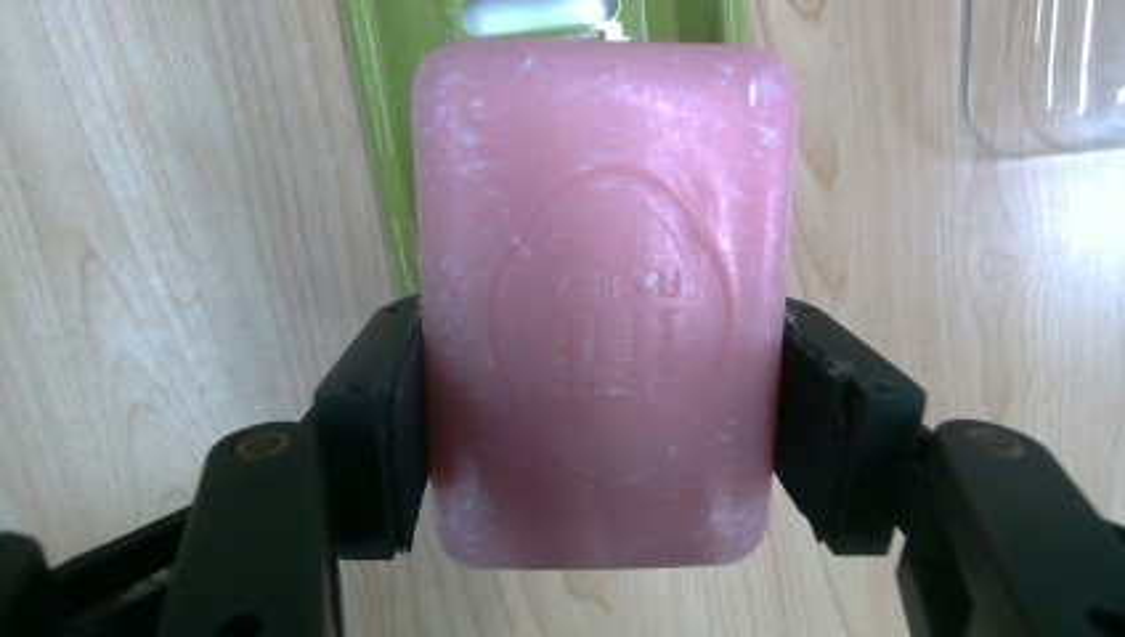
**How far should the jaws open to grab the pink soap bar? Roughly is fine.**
0.04 m

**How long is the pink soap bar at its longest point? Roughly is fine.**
0.06 m

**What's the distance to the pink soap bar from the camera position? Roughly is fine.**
0.06 m

